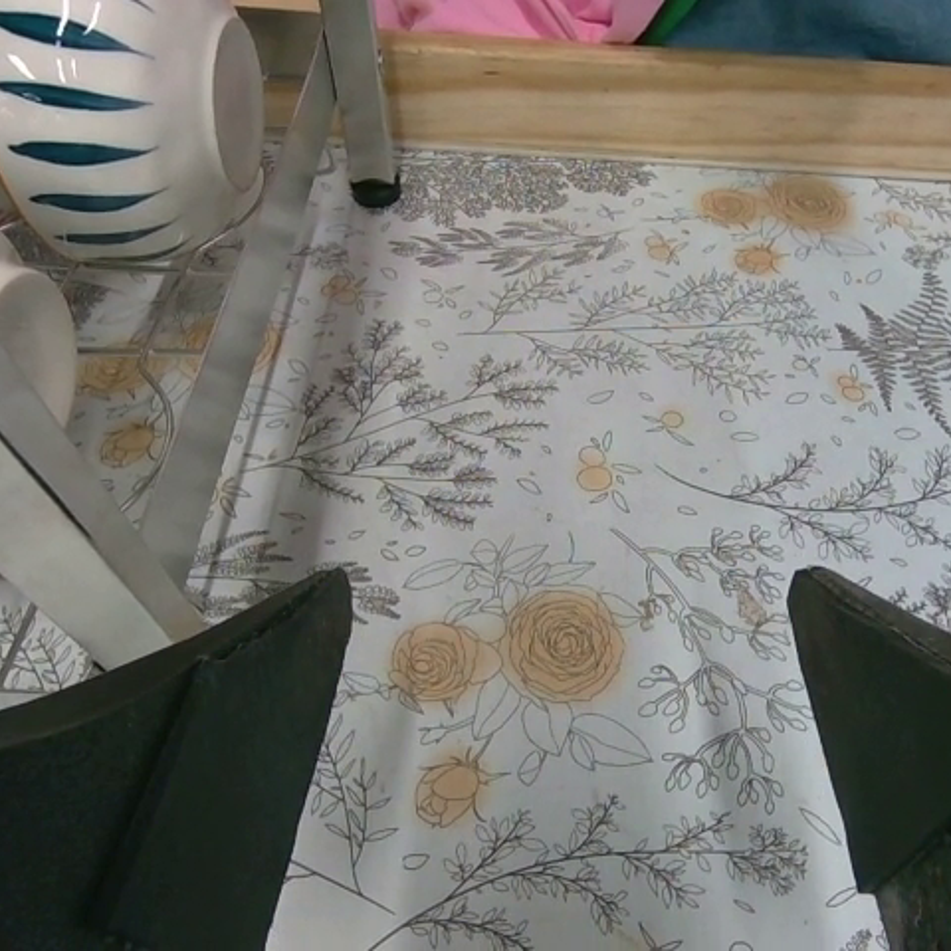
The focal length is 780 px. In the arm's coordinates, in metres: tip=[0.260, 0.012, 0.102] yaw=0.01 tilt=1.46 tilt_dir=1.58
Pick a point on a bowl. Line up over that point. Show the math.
Bowl: pixel (119, 107)
Where the gripper would land: (553, 730)
Offset right in the image ≈ -0.128 m
Offset up in the image ≈ 0.136 m
Image right, in the arm's axes = (cos(yaw), sin(yaw)) = (cos(0.01), sin(0.01)) = (1.000, 0.010)
Image up, in the arm's axes = (-sin(yaw), cos(yaw)) = (-0.010, 1.000)
Move = offset right × image right + offset up × image up = -0.128 × (1.000, 0.010) + 0.136 × (-0.010, 1.000) = (-0.129, 0.135) m
Goal = tip + move = (0.260, 0.012) + (-0.129, 0.135) = (0.131, 0.147) m
Distance to move = √((-0.129)² + 0.135²) = 0.187 m
Lined up to begin with (within 0.02 m)? 0.187 ≥ 0.02, so no
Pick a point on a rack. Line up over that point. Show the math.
Rack: pixel (18, 494)
Where the gripper would land: (553, 730)
Offset right in the image ≈ -0.080 m
Offset up in the image ≈ -0.009 m, ignoring height (the point only appears above the landing spot because of the viewpoint)
Image right, in the arm's axes = (cos(yaw), sin(yaw)) = (cos(0.01), sin(0.01)) = (1.000, 0.010)
Image up, in the arm's axes = (-sin(yaw), cos(yaw)) = (-0.010, 1.000)
Move = offset right × image right + offset up × image up = -0.080 × (1.000, 0.010) + (-0.009) × (-0.010, 1.000) = (-0.080, -0.010) m
Goal = tip + move = (0.260, 0.012) + (-0.080, -0.010) = (0.180, 0.002) m
Distance to move = √((-0.080)² + (-0.010)²) = 0.081 m
Lined up to begin with (within 0.02 m)? 0.081 ≥ 0.02, so no
